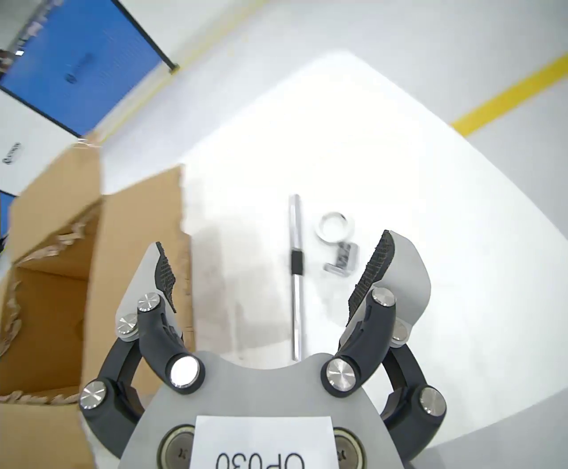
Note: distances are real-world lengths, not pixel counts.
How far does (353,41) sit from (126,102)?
2.568 metres

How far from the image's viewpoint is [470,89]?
85.6 centimetres

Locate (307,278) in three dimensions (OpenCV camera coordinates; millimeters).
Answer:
(47, 73, 289)

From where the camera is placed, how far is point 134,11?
186.0cm

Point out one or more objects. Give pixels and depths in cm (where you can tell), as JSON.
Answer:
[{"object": "flat metal ring", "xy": [349, 226]}, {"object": "long silver metal rod", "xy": [296, 307], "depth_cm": 26.9}, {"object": "small metal block", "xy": [340, 260], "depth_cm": 26.7}]

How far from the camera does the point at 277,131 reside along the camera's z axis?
0.408 metres

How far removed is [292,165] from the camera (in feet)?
1.195

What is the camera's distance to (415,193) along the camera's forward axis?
0.265m

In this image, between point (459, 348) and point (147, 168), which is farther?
point (147, 168)

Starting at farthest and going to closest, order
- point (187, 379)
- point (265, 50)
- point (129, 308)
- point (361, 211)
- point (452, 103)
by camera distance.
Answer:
point (265, 50) → point (452, 103) → point (361, 211) → point (129, 308) → point (187, 379)

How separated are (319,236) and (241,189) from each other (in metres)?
0.181

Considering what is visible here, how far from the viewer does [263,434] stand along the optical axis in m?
0.049

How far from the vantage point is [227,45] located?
202.0cm

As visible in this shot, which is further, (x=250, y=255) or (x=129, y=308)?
(x=250, y=255)

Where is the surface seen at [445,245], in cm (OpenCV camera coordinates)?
(20.0, 2.4, 23.1)

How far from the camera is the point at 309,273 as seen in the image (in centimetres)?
29.0

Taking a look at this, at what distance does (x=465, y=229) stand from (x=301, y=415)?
281 millimetres

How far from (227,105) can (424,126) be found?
1681mm
